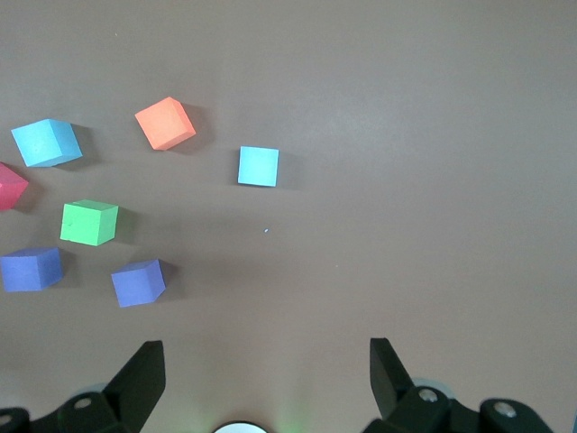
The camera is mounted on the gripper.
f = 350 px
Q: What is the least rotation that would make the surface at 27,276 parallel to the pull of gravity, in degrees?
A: 79
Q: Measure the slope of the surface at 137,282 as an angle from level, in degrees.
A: 2
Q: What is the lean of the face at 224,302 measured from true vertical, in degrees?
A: 90
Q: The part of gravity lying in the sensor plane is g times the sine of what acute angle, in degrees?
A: 9
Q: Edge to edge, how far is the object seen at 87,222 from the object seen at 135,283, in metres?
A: 0.050
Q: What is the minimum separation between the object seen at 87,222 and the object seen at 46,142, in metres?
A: 0.065
